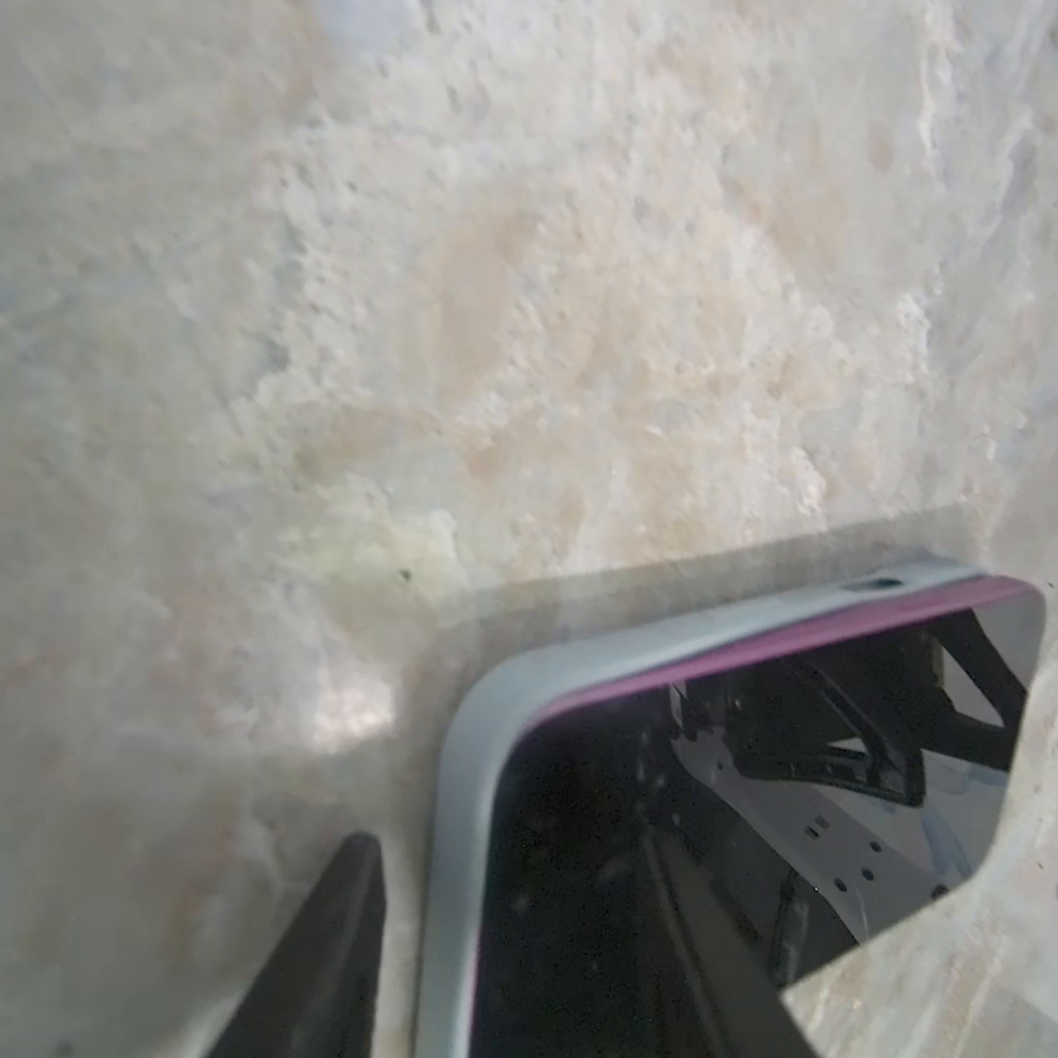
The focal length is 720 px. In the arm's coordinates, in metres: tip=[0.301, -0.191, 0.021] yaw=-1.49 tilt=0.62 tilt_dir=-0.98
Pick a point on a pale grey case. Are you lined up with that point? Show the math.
Pale grey case: pixel (458, 799)
Going straight down, the gripper lands at: (502, 872)
Gap right in the picture: about -0.004 m
Gap up in the picture: about 0.009 m
Picture right, in the arm's axes = (cos(yaw), sin(yaw)) = (cos(-1.49), sin(-1.49)) = (0.081, -0.997)
Picture up, in the arm's axes = (-sin(yaw), cos(yaw)) = (0.997, 0.081)
Move = gap right * picture right + gap up * picture up = -0.004 * (0.081, -0.997) + 0.009 * (0.997, 0.081) = (0.009, 0.005) m
Target = tip + move = (0.301, -0.191) + (0.009, 0.005) = (0.310, -0.186) m
Length of the move = sqrt(0.009^2 + 0.005^2) = 0.010 m
Lined up (within 0.02 m)? 0.010 < 0.02, so yes
